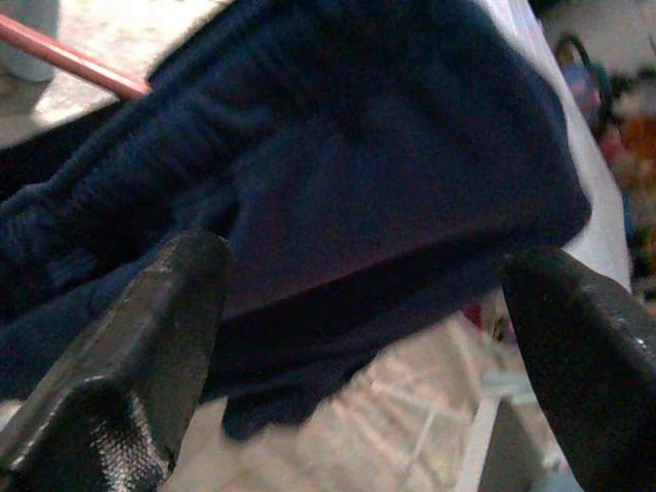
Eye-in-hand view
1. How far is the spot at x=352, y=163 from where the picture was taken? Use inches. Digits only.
4
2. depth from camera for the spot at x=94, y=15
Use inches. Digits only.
35
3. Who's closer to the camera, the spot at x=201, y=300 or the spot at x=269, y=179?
spot at x=201, y=300
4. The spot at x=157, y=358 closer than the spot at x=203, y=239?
Yes.
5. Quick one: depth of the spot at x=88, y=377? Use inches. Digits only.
2
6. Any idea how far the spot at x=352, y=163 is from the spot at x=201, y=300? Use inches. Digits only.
2
